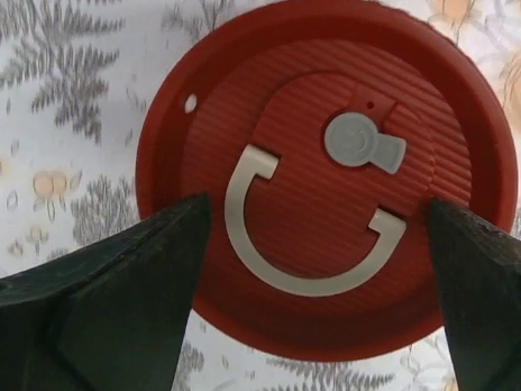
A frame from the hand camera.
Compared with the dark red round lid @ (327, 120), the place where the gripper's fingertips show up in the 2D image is lower.
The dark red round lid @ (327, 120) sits 143mm from the camera.
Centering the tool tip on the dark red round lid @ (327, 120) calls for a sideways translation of 4mm to the right.
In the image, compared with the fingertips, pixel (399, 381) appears lower.
